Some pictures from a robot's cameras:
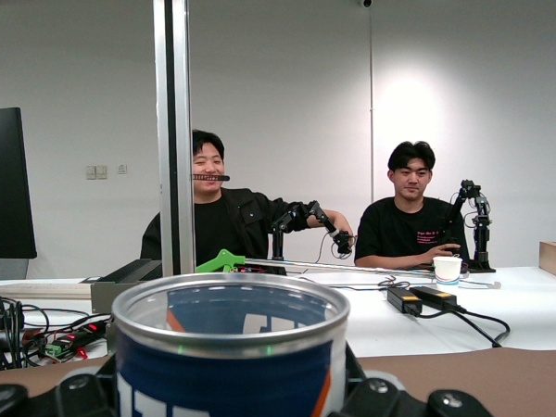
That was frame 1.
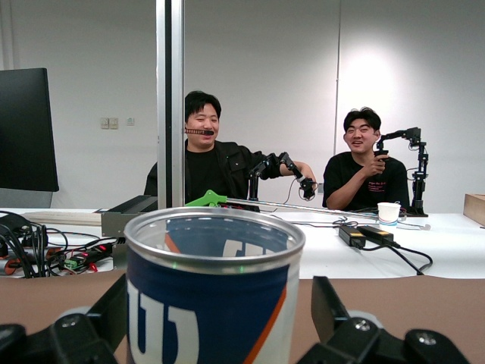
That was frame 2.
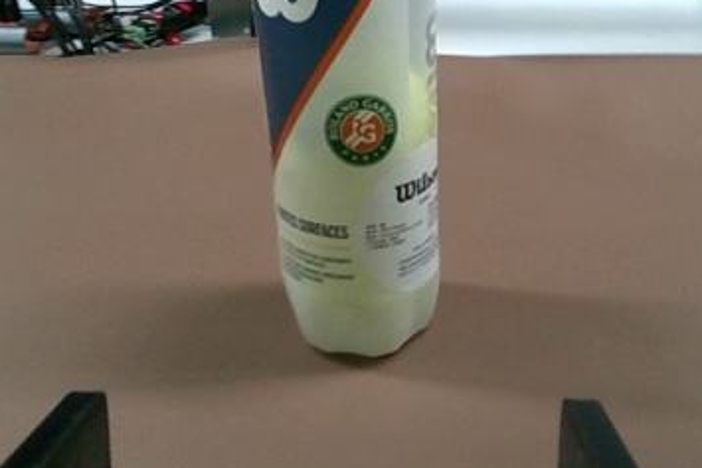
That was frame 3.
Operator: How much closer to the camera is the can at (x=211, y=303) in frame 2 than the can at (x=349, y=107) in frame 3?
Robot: 19.1 cm
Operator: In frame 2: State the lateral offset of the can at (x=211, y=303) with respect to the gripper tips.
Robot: Left: 0.1 cm
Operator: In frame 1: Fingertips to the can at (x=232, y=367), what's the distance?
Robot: Approximately 7.8 cm
